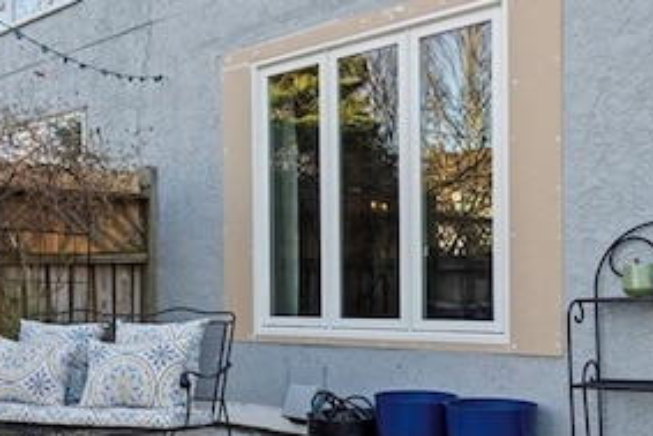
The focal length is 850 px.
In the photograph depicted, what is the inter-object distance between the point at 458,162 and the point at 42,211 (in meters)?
2.73

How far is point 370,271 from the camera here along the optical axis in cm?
518

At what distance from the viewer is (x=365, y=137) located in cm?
528

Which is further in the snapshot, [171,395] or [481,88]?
[481,88]

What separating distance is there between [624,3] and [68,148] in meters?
3.69

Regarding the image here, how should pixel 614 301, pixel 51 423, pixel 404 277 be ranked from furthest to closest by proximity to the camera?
1. pixel 404 277
2. pixel 614 301
3. pixel 51 423

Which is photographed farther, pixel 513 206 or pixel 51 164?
pixel 51 164

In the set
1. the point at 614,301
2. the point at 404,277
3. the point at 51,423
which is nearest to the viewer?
the point at 51,423

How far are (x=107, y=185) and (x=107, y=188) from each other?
2cm

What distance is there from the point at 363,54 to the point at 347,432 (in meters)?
2.28

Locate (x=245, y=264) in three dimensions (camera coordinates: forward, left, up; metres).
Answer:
(5.80, 0.56, -0.32)

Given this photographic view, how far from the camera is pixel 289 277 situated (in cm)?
563

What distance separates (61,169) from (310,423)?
7.87ft

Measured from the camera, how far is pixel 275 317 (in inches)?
222

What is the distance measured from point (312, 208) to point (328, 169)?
11.4 inches

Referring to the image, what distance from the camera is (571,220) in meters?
4.34

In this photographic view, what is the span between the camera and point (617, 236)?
4194 mm

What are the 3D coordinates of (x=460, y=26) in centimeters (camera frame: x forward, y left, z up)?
(483, -73, 105)

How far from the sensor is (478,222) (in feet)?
15.5

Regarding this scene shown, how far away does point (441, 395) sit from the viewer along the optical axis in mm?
4602

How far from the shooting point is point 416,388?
191 inches

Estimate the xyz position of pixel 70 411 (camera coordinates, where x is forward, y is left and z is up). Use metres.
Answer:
(3.46, 1.08, -0.82)

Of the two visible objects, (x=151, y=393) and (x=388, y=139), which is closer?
(x=151, y=393)
